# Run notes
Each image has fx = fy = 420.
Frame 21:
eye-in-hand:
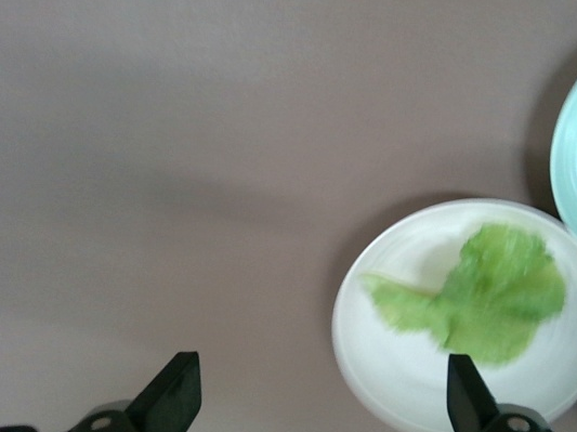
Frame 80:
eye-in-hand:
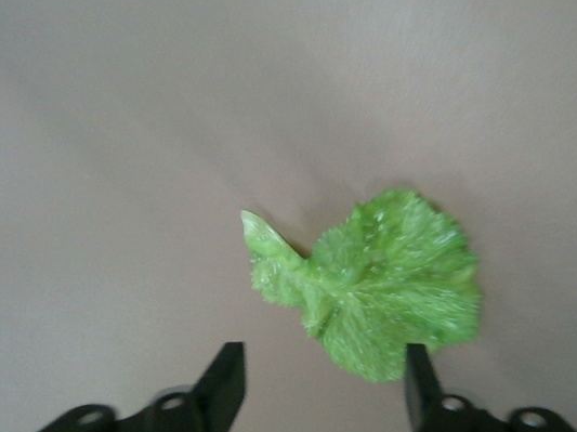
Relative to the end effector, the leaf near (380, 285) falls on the right.
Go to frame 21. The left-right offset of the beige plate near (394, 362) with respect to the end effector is 51 millimeters right.
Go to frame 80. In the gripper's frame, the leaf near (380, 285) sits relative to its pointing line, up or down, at 10 millimeters up.
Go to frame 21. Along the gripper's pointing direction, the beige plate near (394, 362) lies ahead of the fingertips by 213 millimeters.
